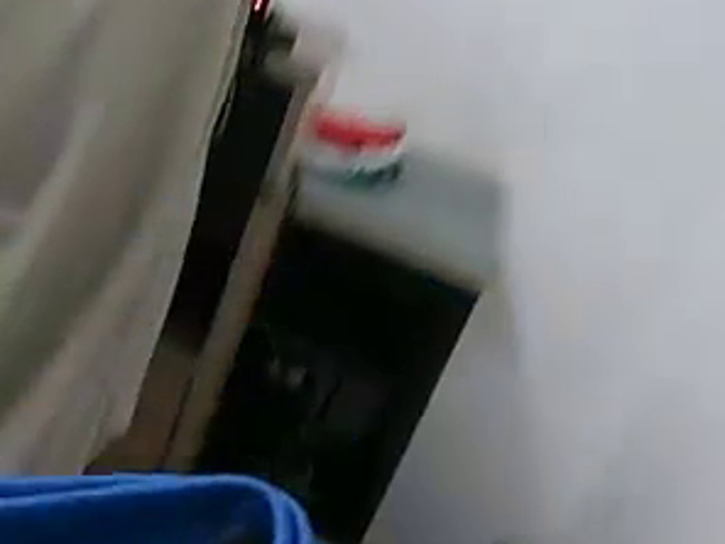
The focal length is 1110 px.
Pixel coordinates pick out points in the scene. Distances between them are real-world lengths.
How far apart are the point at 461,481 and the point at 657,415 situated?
30.3cm

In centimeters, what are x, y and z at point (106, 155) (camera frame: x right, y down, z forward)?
(-14.7, -6.6, 64.7)

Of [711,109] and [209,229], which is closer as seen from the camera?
[209,229]

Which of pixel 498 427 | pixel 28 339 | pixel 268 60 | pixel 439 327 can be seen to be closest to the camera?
pixel 28 339

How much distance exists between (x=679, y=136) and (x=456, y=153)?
0.264 metres

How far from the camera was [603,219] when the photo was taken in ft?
4.516

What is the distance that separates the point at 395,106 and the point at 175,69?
0.751 meters

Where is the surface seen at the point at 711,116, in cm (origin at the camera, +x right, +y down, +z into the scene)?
(40.7, -18.0, 131.5)

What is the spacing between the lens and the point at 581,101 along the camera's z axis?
4.383 feet

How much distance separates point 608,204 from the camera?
137.0cm

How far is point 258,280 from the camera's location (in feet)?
3.057

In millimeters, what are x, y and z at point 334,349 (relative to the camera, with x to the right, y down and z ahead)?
(-34, 92, 1327)

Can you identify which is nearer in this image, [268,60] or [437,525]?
[268,60]

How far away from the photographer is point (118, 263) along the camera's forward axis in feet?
2.302

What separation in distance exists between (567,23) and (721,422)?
1.601ft

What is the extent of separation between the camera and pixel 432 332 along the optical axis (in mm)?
1288

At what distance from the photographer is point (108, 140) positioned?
2.109 feet

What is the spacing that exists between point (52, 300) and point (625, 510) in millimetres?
904

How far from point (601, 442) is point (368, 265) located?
43.9cm

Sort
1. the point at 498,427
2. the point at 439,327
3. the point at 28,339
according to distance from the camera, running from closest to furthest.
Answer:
the point at 28,339 < the point at 439,327 < the point at 498,427

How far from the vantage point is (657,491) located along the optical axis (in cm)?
130.7

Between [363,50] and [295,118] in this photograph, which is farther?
[363,50]

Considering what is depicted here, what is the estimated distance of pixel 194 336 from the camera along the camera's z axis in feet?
3.081
